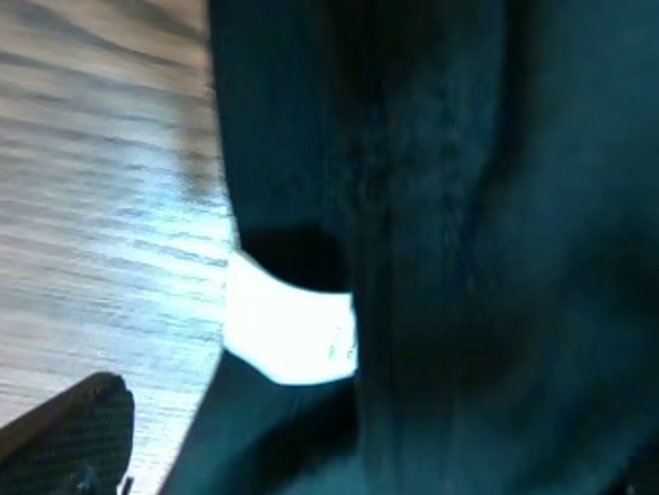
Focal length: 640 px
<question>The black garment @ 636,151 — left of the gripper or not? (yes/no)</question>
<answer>No</answer>
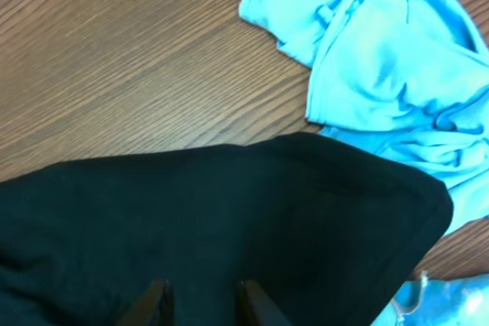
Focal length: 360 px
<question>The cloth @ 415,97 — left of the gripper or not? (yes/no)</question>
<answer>No</answer>
